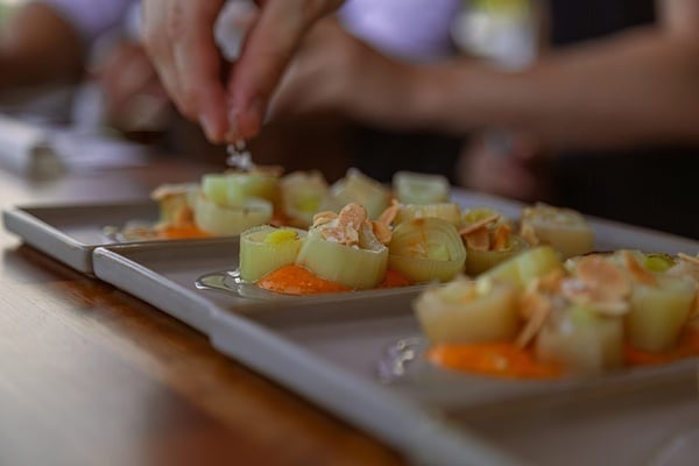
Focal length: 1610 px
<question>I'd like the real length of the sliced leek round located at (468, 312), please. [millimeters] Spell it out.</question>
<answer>thirty millimetres</answer>
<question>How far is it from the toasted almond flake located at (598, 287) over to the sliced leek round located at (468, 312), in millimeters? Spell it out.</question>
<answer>thirty-nine millimetres</answer>
